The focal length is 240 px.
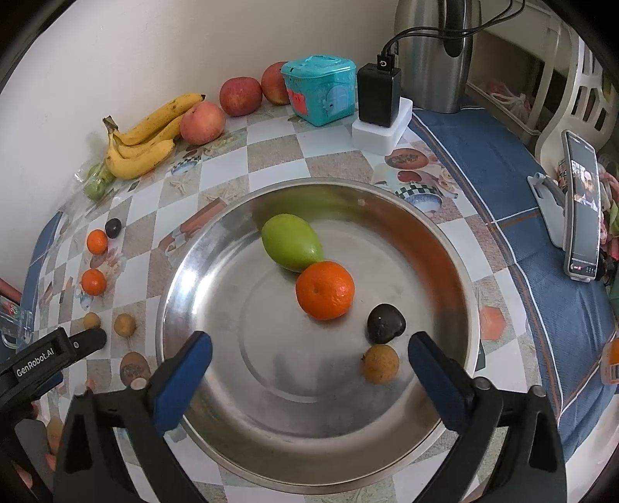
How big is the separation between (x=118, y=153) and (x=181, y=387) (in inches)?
18.29

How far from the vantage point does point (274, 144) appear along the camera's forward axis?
0.900 feet

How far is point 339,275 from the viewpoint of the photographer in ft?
0.500

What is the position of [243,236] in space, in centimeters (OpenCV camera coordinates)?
(-5.8, -2.7, 20.5)

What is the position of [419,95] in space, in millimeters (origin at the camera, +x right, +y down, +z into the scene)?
(174, -268, 271)

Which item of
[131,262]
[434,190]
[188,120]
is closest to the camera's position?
[434,190]

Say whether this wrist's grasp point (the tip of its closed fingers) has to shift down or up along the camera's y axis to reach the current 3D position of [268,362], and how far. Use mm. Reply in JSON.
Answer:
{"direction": "down", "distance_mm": 36}

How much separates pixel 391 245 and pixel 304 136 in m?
0.190

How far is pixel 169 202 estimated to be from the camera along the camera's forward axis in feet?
0.860

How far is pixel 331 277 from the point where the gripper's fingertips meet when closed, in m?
0.039

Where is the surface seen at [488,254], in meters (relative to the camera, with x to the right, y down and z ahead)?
(0.165, -0.011, 0.172)

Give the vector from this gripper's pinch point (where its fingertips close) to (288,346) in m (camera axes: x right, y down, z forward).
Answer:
(-0.017, 0.024, 0.042)

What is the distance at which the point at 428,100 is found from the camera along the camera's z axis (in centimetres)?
26.9

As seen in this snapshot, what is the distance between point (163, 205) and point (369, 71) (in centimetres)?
28.9

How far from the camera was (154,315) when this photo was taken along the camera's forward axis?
199 mm

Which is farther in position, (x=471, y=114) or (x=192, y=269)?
(x=471, y=114)

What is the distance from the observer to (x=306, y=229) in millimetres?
176

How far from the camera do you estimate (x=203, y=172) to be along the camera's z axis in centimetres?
27.4

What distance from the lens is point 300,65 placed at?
0.217 m

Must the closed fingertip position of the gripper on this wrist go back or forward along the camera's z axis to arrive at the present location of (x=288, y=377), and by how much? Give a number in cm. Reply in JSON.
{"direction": "forward", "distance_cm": 3.1}

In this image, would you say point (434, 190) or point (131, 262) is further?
point (131, 262)

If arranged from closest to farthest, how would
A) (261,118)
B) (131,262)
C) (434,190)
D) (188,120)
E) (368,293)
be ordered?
(368,293), (434,190), (131,262), (188,120), (261,118)

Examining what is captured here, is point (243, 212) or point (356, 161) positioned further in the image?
point (356, 161)

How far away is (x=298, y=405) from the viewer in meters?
0.150

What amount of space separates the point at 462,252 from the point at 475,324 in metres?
0.079

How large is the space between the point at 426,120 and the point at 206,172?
1.034ft

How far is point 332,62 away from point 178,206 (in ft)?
0.861
